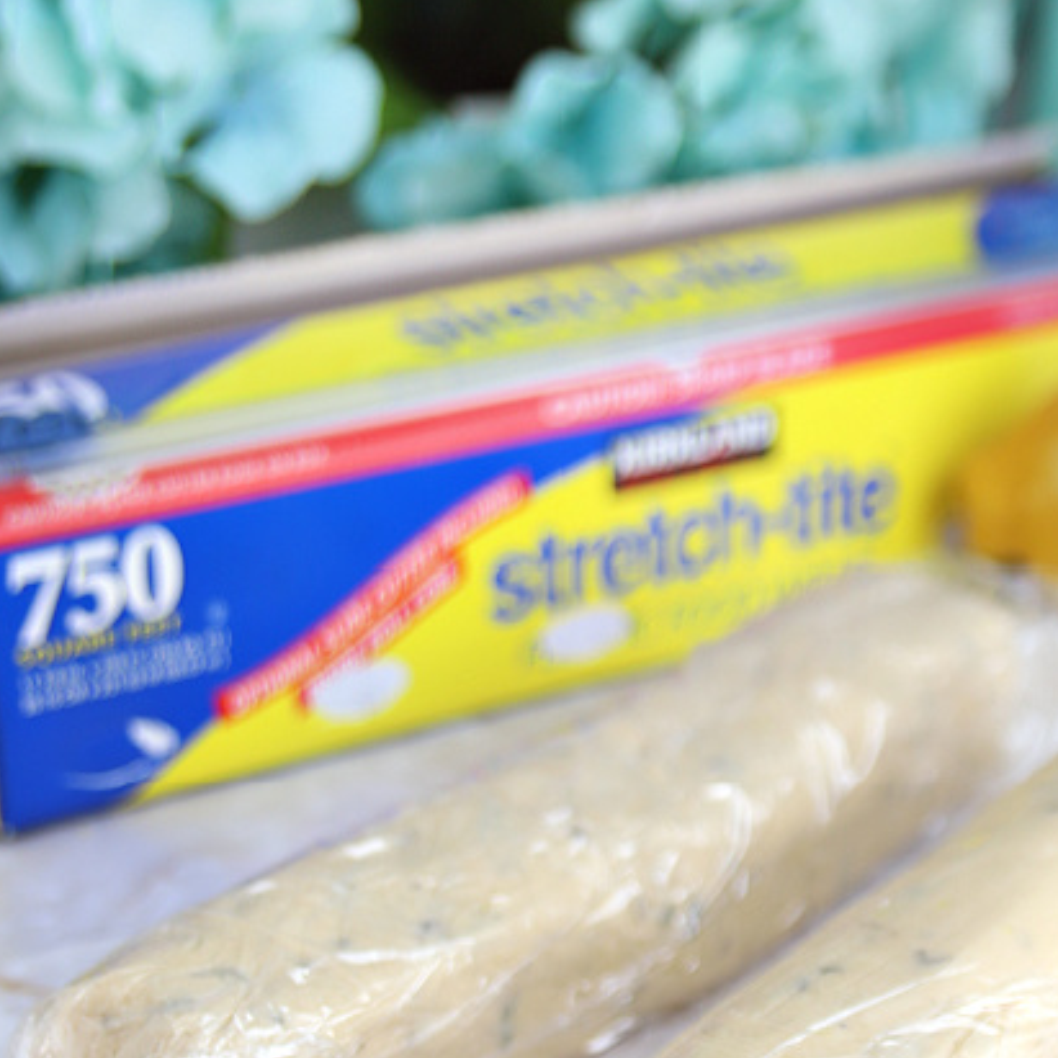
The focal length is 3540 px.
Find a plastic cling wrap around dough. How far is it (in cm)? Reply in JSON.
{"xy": [503, 922], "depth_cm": 63.1}
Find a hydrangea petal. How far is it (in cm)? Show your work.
Pixel: (289, 129)
Opposite edges: (207, 194), (371, 68)
Span in the image = sqrt((371 - 207)**2 + (194 - 68)**2) = 207 px
True span ~ 4.5 cm
Depth = focal length * true span / span in the image = 3540 * 4.5 / 207 = 77.0 cm
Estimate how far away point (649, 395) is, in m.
0.753
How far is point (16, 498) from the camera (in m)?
0.679
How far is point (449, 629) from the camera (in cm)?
74.9
